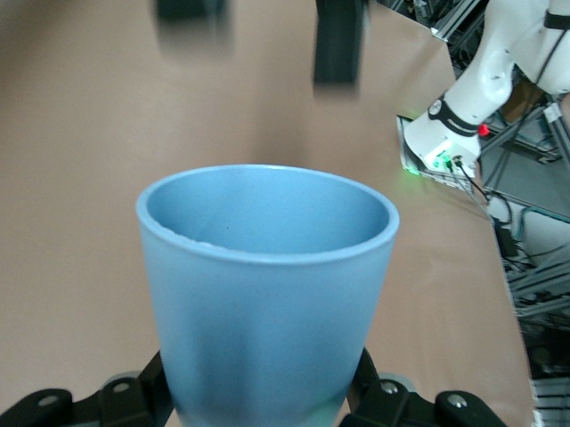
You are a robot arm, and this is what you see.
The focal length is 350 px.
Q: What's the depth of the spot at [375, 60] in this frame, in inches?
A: 42.3 inches
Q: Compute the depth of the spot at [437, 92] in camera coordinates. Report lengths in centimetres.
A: 111.4 centimetres
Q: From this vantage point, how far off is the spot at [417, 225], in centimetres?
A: 78.4 centimetres
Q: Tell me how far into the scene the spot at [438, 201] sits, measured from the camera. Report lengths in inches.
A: 33.5 inches
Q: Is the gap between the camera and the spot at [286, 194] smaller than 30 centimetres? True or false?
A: True
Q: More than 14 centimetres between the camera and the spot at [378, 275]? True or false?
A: False
